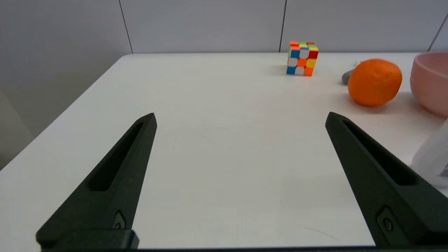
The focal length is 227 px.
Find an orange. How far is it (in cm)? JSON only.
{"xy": [375, 81], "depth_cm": 34.6}
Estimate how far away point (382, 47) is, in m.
0.603
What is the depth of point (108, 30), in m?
0.580
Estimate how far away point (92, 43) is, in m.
0.599
